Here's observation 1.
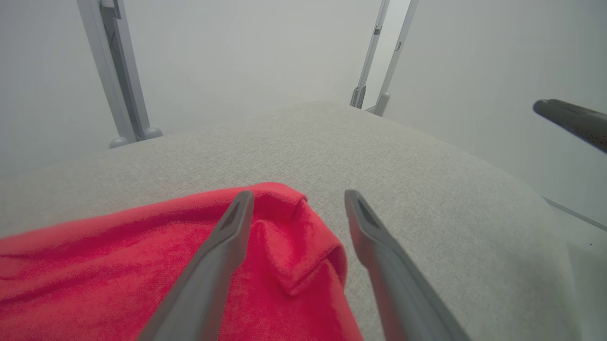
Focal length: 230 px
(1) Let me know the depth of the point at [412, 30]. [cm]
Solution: The depth of the point at [412, 30] is 94.3 centimeters.
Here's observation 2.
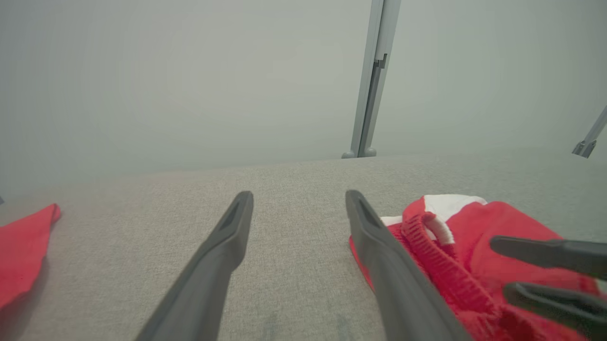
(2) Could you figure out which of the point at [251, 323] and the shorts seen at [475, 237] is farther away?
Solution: Between the point at [251, 323] and the shorts seen at [475, 237], the one lying at greater depth is the shorts seen at [475, 237].
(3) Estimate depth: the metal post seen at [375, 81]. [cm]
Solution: The metal post seen at [375, 81] lies at roughly 63.6 centimeters from the camera.
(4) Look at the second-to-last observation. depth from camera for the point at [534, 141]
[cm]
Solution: Along the camera's viewing axis, the point at [534, 141] is 78.8 centimeters out.
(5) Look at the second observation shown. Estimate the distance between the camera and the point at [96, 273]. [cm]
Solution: The estimated depth of the point at [96, 273] from the camera is 19.2 centimeters.
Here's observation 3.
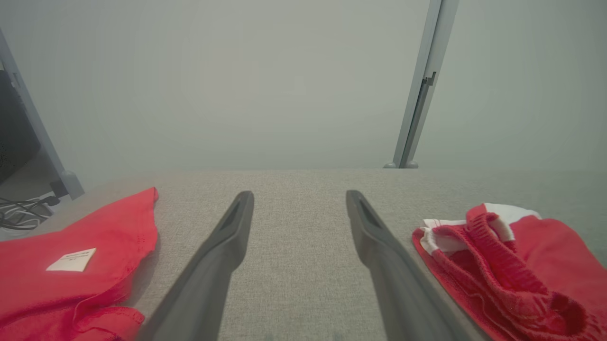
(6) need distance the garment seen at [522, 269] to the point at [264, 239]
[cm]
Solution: The 3D distance between the garment seen at [522, 269] and the point at [264, 239] comes to 21.4 centimeters.
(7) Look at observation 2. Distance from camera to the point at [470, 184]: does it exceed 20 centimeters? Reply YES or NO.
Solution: YES
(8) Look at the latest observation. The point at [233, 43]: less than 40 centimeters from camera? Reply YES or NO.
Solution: NO
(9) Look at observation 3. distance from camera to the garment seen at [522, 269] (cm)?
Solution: The z-distance from the camera to the garment seen at [522, 269] is 15.4 centimeters.
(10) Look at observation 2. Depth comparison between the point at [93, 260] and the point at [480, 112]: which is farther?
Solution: Of the point at [93, 260] and the point at [480, 112], the one with the larger depth is the point at [480, 112].
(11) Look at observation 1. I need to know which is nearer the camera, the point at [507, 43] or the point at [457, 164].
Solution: Comparing the point at [507, 43] with the point at [457, 164], the nearer to the camera is the point at [457, 164].
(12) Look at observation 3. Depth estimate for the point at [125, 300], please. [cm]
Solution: From where the picture was taken, the point at [125, 300] is about 18.6 centimeters away.
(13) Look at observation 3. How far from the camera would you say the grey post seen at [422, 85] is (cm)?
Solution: From the look of it, the grey post seen at [422, 85] is 64.3 centimeters from the camera.
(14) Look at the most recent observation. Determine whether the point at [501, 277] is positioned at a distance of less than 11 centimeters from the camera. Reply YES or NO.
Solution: NO
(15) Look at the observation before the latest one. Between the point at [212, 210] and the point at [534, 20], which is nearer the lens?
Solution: Of the two, the point at [534, 20] and the point at [212, 210], the one nearest the camera is the point at [212, 210].
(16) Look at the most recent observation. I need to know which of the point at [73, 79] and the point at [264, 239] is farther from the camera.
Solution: For the point at [73, 79] versus the point at [264, 239], the deeper object is the point at [73, 79].
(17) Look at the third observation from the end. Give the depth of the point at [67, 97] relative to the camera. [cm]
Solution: The point at [67, 97] lies at roughly 41.9 centimeters from the camera.
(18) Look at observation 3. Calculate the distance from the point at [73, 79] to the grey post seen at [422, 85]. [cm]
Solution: The estimated distance from the grey post seen at [422, 85] to the point at [73, 79] is 89.5 centimeters.
